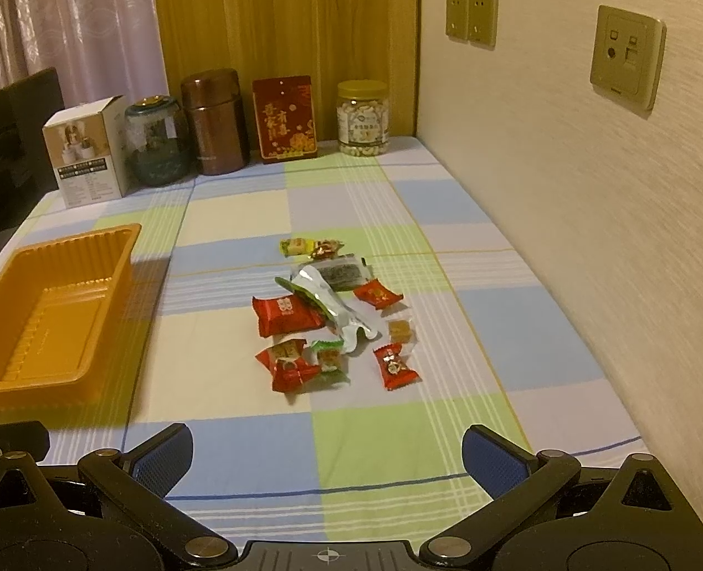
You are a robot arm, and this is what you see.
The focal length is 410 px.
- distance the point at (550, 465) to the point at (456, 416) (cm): 26.7
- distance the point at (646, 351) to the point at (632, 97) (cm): 22.8
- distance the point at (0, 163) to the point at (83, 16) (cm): 86.6
